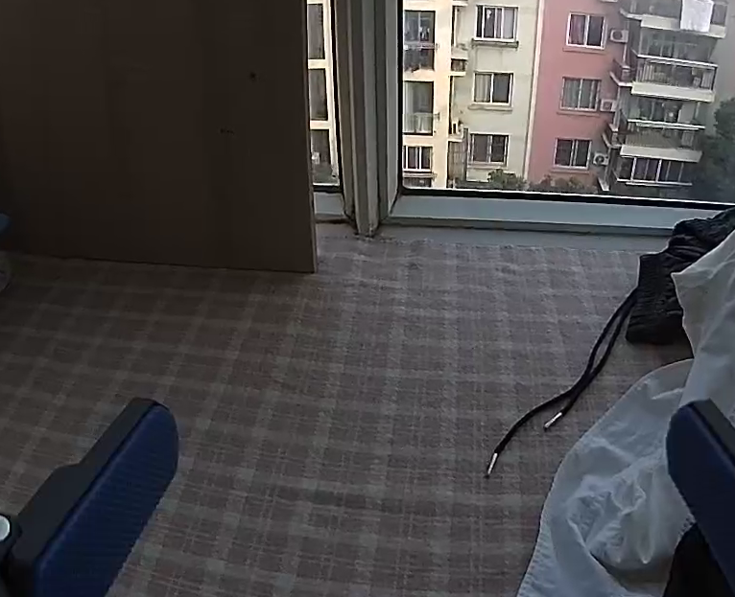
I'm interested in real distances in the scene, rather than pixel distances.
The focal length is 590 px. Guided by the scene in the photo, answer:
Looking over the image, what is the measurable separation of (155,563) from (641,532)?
0.322 m

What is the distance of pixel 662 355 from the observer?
1.626 ft

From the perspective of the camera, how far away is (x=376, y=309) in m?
0.571

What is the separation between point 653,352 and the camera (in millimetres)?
501

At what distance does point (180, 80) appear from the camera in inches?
20.69

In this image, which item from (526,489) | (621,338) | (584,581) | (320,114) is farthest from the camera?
(320,114)

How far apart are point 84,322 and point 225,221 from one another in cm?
18.5

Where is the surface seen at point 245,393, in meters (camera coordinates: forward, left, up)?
(0.492, 0.104, -0.082)

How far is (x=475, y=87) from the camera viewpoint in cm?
61.4

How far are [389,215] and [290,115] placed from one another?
19.2 cm

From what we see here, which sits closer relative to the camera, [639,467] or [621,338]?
[639,467]

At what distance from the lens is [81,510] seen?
0.079 metres

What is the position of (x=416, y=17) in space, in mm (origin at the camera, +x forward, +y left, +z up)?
(573, -49, 296)

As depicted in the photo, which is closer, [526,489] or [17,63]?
[526,489]

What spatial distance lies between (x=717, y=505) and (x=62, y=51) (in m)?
0.649

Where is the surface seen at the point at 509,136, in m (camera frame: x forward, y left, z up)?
(0.644, -0.162, 0.184)

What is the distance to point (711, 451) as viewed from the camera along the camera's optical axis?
8.7 cm

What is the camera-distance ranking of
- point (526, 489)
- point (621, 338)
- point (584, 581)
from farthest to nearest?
point (621, 338), point (526, 489), point (584, 581)

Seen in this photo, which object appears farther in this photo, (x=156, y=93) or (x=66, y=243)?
(x=66, y=243)

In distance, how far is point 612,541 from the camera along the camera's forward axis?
333 mm

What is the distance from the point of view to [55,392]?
19.31 inches

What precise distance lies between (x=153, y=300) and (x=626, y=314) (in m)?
0.481

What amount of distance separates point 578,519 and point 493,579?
0.225 feet
